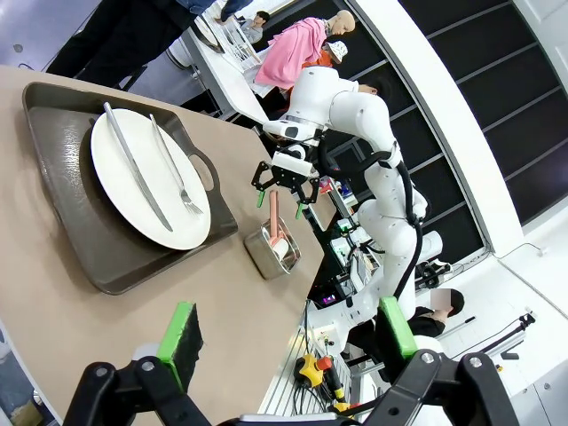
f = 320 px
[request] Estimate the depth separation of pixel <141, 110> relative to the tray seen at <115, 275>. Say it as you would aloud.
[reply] Nineteen centimetres.
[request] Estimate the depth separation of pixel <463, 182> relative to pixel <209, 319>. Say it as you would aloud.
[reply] Four hundred centimetres.
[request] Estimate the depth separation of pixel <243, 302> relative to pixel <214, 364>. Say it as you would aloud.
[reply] Sixteen centimetres.
